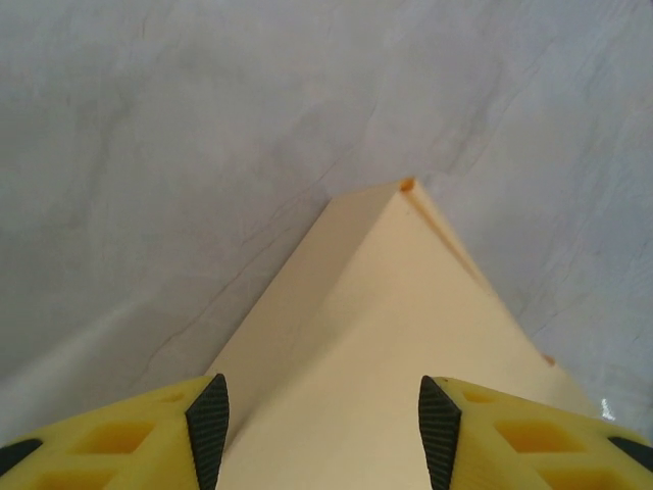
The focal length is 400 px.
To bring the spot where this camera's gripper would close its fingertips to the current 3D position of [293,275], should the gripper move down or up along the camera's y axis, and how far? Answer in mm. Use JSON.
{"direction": "up", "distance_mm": 25}

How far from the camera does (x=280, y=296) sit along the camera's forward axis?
134 mm

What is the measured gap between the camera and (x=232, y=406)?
0.112m

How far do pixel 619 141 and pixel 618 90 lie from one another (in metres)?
0.045

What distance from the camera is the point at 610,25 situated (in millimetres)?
340

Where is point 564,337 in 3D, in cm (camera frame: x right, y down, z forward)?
(17.2, 6.4, 27.9)

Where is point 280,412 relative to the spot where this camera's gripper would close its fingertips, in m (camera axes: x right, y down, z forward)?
(-0.012, 0.010, 0.015)

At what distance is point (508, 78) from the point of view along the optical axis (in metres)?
0.244

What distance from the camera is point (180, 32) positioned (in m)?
0.129

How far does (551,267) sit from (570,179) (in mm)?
72

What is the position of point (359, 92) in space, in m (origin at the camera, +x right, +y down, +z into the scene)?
(0.017, -0.067, 0.173)

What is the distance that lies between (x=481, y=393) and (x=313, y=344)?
4.7 centimetres

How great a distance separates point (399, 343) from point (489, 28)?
0.671 feet

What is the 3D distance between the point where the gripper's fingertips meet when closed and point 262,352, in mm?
32

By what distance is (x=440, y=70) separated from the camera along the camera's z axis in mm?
205

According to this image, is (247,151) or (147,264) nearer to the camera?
(147,264)

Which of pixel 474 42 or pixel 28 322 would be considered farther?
pixel 474 42

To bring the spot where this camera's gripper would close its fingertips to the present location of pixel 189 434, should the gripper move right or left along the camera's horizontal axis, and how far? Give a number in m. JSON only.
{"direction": "left", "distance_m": 0.023}

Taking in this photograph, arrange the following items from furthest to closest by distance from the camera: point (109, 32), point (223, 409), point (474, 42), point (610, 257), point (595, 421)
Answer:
point (610, 257) > point (474, 42) > point (109, 32) > point (223, 409) > point (595, 421)

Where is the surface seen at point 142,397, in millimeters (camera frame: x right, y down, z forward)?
(-35, 29, 77)

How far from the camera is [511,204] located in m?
0.242

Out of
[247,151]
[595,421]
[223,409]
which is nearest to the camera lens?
[595,421]

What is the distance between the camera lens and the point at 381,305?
0.123 meters

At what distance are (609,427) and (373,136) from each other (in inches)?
5.47

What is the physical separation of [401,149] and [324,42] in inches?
2.28

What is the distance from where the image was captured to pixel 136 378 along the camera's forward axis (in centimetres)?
11.9
